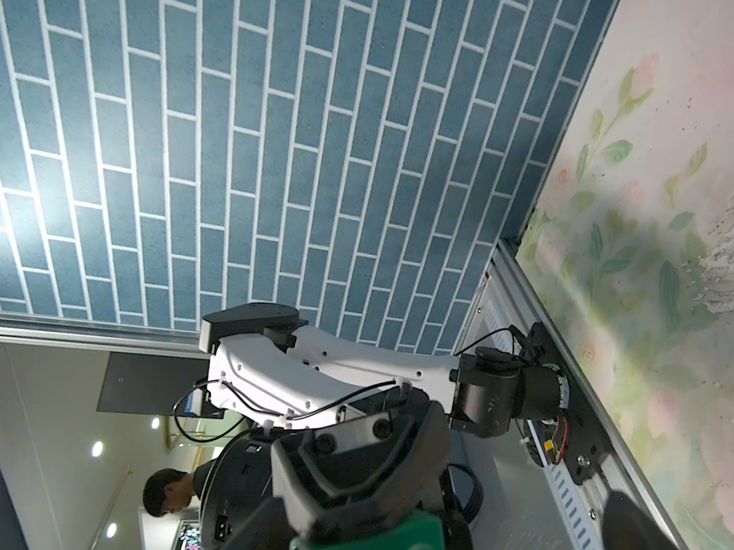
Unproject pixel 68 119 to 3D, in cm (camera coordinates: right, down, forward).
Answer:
(-38.4, -19.2, 62.5)

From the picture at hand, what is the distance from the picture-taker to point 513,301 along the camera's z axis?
64.2 cm

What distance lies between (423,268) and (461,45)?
13.56 inches

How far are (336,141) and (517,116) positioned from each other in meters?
0.277

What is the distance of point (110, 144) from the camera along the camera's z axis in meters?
0.644

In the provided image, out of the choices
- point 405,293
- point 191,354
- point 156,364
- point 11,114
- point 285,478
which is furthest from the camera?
point 156,364

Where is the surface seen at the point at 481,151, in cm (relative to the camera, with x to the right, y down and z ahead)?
(18.5, -18.3, 64.4)

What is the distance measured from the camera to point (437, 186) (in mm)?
676

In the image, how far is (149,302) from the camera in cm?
78.4

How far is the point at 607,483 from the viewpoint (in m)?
0.406

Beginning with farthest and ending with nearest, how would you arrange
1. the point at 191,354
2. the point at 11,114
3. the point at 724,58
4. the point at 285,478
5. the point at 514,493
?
the point at 191,354, the point at 11,114, the point at 514,493, the point at 724,58, the point at 285,478

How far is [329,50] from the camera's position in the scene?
0.576m

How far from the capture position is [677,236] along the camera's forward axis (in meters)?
0.355

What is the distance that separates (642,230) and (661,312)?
87 millimetres

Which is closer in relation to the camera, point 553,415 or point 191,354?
point 553,415

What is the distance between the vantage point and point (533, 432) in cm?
53.9

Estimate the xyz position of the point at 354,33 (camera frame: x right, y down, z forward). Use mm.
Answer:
(-11, -299, 565)

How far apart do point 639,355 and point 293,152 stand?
51.9cm

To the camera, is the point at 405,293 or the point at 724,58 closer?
the point at 724,58

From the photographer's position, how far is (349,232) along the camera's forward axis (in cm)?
71.8

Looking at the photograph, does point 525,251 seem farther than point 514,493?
Yes

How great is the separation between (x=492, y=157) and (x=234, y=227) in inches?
16.73

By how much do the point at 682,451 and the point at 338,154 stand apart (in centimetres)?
54.4
